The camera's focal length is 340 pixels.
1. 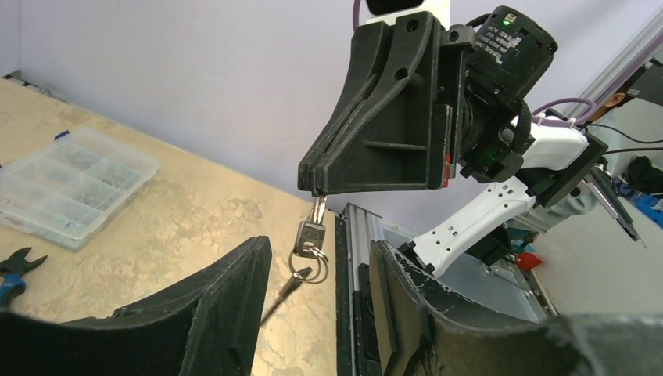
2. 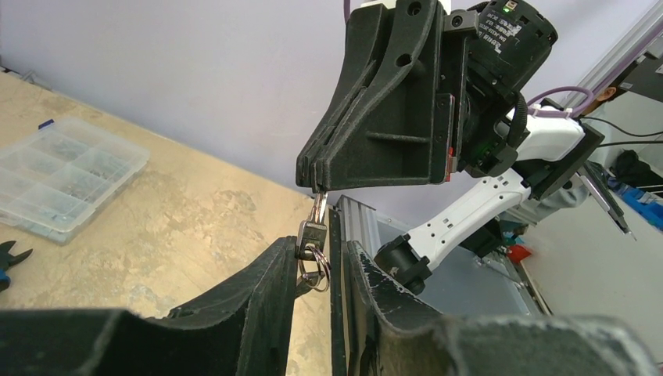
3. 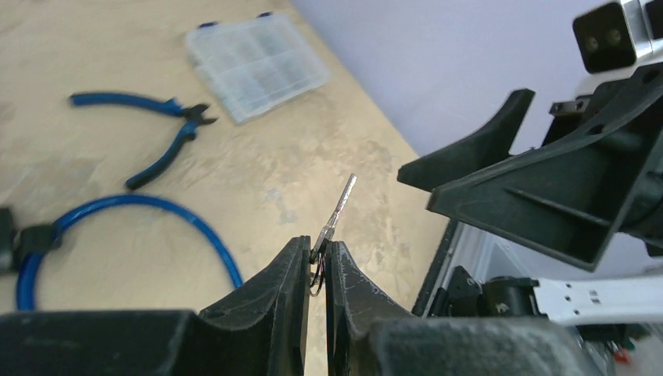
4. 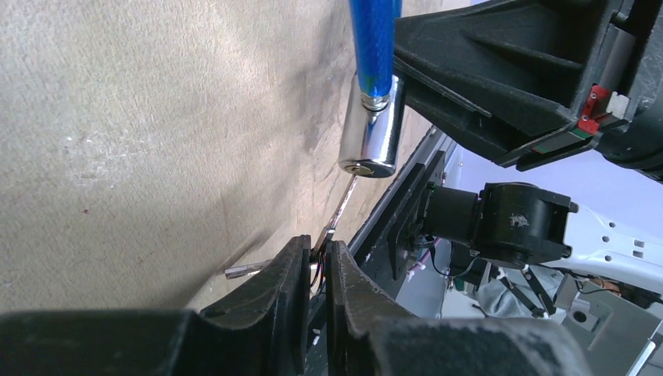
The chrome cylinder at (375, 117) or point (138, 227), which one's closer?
point (138, 227)
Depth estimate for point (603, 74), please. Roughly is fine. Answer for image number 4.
~13 centimetres
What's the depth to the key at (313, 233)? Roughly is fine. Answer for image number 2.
~14 centimetres
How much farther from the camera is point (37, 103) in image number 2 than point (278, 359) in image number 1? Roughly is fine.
12 centimetres
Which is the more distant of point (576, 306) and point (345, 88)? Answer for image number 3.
point (345, 88)
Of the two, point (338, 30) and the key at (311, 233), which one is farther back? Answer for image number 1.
point (338, 30)
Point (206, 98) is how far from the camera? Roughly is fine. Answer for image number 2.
~69 centimetres
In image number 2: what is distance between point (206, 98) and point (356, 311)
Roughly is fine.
~70 centimetres
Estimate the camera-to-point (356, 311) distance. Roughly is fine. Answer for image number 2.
~8 centimetres
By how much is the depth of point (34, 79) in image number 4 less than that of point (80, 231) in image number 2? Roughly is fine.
37 centimetres
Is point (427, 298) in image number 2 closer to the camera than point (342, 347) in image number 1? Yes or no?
no
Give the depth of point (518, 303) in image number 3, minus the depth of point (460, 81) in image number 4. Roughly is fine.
33 centimetres
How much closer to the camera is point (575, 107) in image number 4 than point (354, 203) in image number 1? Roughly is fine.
73 centimetres
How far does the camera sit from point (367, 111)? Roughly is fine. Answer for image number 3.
~68 centimetres
